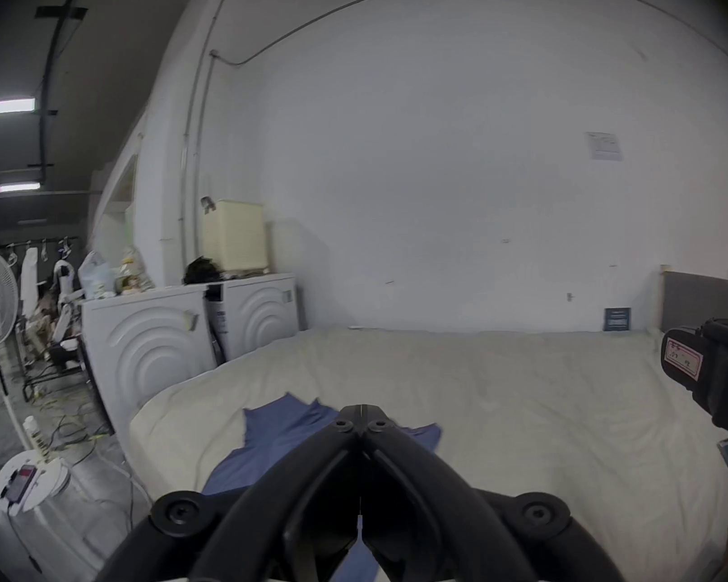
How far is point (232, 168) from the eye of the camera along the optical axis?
1.963m

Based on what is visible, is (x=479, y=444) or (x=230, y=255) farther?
(x=230, y=255)

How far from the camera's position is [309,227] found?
1.656 m

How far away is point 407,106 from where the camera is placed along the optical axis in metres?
1.252

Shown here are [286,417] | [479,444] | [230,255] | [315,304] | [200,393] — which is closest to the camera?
[479,444]

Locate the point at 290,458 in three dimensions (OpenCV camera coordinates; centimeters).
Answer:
(-2.2, 5.2, 6.7)

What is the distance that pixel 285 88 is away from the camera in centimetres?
160.5

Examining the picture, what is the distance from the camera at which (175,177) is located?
1547mm

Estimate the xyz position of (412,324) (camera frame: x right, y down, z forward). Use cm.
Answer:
(27.1, 18.6, 141.6)

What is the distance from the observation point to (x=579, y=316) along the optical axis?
39.45 inches

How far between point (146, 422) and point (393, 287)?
1.298 metres

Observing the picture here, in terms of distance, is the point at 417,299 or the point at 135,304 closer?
the point at 135,304

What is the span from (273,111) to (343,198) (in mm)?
1094

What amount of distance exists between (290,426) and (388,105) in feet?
5.463

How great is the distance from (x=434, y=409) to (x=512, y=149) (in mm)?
1277

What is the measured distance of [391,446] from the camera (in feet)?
0.244

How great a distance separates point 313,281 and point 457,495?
5.544ft

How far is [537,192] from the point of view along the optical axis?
3.401 feet

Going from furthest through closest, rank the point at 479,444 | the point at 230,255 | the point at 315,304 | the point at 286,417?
the point at 315,304
the point at 230,255
the point at 286,417
the point at 479,444

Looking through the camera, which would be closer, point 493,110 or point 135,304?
point 135,304

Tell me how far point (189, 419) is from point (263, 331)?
0.817 meters

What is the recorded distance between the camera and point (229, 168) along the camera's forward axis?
1976mm

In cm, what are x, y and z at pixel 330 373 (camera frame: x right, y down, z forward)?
(-11.2, 27.9, 83.1)
